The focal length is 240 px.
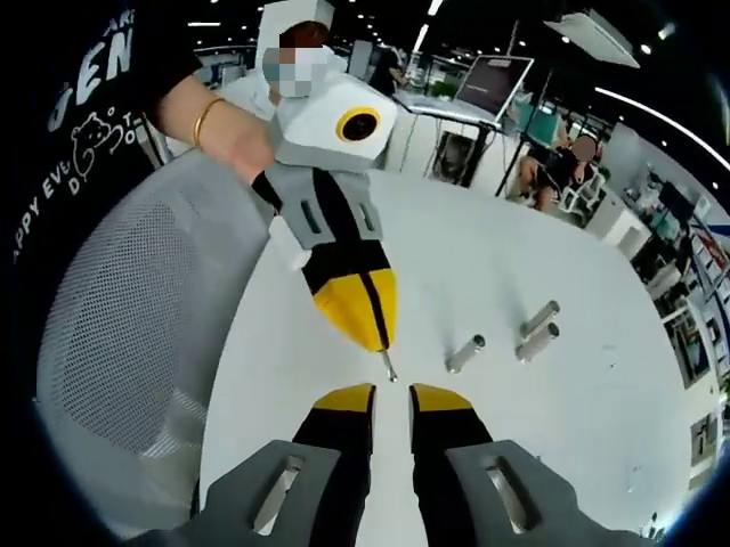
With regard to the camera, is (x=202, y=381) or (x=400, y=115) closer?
(x=202, y=381)

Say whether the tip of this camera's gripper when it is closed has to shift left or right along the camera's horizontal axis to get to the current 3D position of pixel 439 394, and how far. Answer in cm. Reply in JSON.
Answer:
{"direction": "right", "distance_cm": 2.1}

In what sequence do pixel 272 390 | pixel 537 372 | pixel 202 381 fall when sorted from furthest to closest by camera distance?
pixel 537 372 → pixel 202 381 → pixel 272 390

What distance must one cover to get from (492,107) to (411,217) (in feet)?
1.461

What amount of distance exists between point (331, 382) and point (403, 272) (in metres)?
0.171

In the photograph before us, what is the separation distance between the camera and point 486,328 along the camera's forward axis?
11.04 inches

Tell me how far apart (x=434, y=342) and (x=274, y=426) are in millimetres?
188

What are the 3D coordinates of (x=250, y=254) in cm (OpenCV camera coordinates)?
(-18.5, -3.4, 31.1)

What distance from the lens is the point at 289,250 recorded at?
0.410ft

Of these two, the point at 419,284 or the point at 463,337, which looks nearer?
the point at 463,337

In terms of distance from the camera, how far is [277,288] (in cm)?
27.1

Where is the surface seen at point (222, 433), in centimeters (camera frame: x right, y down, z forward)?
(-14.4, 14.2, 15.2)

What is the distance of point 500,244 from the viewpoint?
0.413 meters

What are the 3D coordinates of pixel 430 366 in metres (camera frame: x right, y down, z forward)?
(0.053, 0.092, 0.239)

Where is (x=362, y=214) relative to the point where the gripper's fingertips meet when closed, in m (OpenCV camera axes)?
(-0.016, -0.106, 0.038)

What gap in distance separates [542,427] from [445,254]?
0.931 ft

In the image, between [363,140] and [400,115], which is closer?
[363,140]

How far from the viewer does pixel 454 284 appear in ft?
1.061

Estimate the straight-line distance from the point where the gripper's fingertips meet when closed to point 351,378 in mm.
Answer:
103

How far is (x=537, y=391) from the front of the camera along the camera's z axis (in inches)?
8.92

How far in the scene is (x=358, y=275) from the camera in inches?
5.36

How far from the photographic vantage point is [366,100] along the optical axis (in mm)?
112

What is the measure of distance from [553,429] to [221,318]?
445mm

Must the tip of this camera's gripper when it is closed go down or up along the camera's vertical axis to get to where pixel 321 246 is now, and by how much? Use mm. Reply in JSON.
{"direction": "up", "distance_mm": 79}

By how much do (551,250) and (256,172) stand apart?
56.7 centimetres

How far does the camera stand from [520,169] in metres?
1.814

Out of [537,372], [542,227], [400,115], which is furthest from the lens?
[400,115]
